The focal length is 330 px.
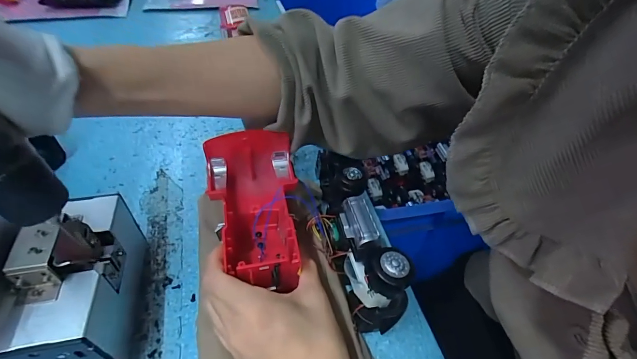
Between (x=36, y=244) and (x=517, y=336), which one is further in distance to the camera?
(x=517, y=336)

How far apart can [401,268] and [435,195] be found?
502 millimetres

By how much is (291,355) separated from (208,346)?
0.081 meters

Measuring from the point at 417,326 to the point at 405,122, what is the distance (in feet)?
0.601

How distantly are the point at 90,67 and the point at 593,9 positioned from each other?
0.824ft

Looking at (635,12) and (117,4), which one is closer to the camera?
(635,12)

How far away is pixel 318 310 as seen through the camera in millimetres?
238

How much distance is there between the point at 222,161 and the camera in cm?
30.1

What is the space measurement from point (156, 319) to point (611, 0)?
0.370 m

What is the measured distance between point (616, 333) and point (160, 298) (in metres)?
0.329

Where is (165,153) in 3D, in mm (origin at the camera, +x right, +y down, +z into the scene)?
(-202, -35, 441)

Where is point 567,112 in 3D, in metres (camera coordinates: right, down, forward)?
(0.125, -0.034, 0.168)

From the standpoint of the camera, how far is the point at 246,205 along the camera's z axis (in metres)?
0.299

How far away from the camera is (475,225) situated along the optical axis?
0.227 m

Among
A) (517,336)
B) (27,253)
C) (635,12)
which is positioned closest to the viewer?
(635,12)

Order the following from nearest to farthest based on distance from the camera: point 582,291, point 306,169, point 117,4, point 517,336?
point 582,291
point 517,336
point 306,169
point 117,4

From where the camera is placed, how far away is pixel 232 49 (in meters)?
0.261

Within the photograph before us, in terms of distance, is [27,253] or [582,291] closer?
[582,291]

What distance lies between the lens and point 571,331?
0.745ft

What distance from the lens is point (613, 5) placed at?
14.1cm

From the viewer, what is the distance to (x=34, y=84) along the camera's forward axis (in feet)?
0.525

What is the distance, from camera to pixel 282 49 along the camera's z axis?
252 mm

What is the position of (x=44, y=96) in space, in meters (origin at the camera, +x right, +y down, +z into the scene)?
(-0.136, -0.041, 0.166)
